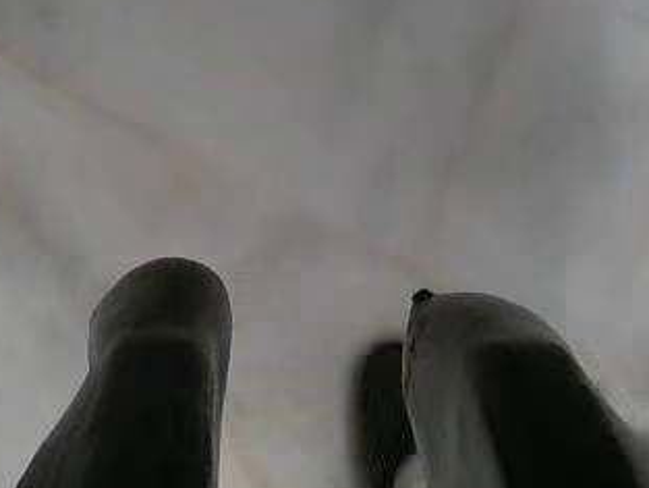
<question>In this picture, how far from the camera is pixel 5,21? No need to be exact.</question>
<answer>Pixel 5,21 sits about 658mm away.</answer>
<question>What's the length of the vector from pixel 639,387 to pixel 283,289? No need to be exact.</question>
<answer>It's about 279mm.</answer>
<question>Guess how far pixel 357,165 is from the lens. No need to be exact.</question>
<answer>Approximately 661mm.</answer>
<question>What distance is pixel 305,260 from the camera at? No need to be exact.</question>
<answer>About 661mm.</answer>
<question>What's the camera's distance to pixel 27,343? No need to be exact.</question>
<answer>It's roughly 661mm from the lens.</answer>
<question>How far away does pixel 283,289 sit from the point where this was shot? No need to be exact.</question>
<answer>Approximately 661mm.</answer>
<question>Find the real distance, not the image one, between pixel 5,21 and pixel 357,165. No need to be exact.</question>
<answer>Best guess: 306mm.</answer>
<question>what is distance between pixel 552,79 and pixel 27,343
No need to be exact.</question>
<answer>About 458mm, straight-line.</answer>
